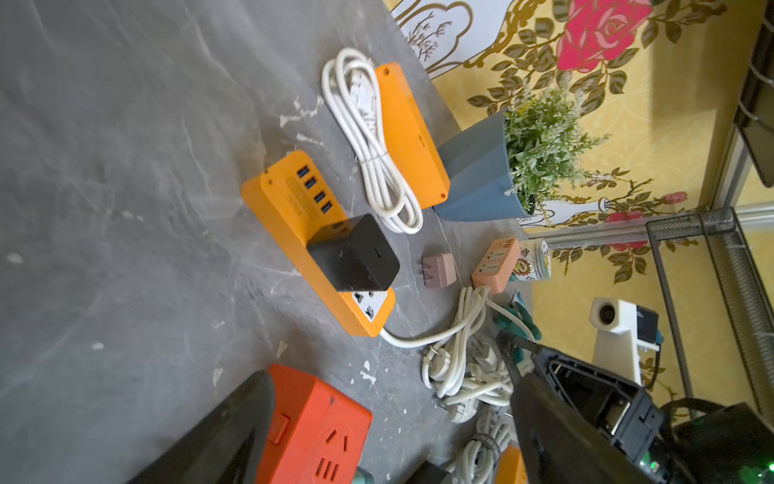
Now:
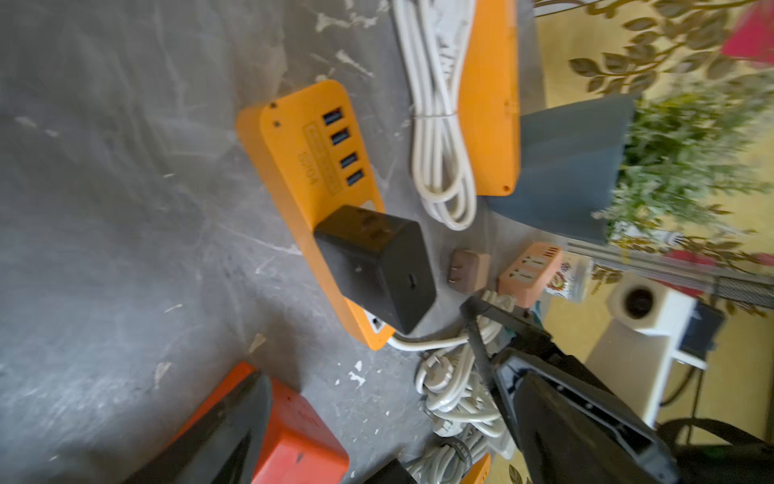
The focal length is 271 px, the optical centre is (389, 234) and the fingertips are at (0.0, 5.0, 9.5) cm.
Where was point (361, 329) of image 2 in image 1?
[358, 319]
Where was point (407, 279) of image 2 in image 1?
[374, 252]
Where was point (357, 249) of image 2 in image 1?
[335, 241]
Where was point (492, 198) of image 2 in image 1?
[437, 207]
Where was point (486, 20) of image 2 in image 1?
[389, 93]
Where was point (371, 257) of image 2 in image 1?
[345, 241]
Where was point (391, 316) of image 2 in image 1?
[370, 277]
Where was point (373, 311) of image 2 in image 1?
[359, 286]
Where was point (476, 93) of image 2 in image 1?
[397, 137]
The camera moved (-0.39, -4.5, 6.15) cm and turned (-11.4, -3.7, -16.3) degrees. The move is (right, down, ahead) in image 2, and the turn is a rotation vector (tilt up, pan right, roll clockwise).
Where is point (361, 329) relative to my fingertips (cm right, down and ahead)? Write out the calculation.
Same point in image 1: (358, 319)
Lens distortion: small
Without the rotation = (358, 319) rotated by (11.4, 3.7, 16.3) degrees = (362, 254)
Disparity in y = 254 - 329 = -75 px
Pixels from centre = 254 - 234 = 20 px
Depth = (focal length * move down - pixels from centre * move ahead) / disparity = (271 * (-4.5) - 20 * 6.15) / (-75) = (-1219.5 - 123) / (-75) = -1342.5 / (-75) = 17.9 cm
Right of the camera ~ -1.8 cm
Down from the camera ~ 5.9 cm
Offset = (right, down, depth) - fingertips = (-1.8, 5.9, 17.9) - (0.0, 5.0, 9.5) = (-1.8, 0.9, 8.4) cm
Between the fingers? no
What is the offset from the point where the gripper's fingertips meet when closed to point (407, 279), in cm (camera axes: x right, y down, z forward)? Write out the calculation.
Same point in image 1: (374, 252)
Lens distortion: small
Without the rotation = (374, 252) rotated by (11.4, 3.7, 16.3) degrees = (394, 196)
Disparity in y = 196 - 279 = -83 px
Pixels from centre = 196 - 234 = -38 px
Depth = (focal length * move down - pixels from centre * move ahead) / disparity = (271 * (-4.5) - (-38) * 6.15) / (-83) = (-1219.5 - (-233.7)) / (-83) = -985.8 / (-83) = 11.9 cm
Right of the camera = (x - centre x) * depth / focal length = (407 - 389) * 11.9 / 271 = 0.8 cm
Down from the camera = (y - centre y) * depth / focal length = (279 - 234) * 11.9 / 271 = 2.0 cm
Offset = (right, down, depth) - fingertips = (0.8, 2.0, 11.9) - (0.0, 5.0, 9.5) = (0.8, -3.0, 2.4) cm
Between the fingers? no
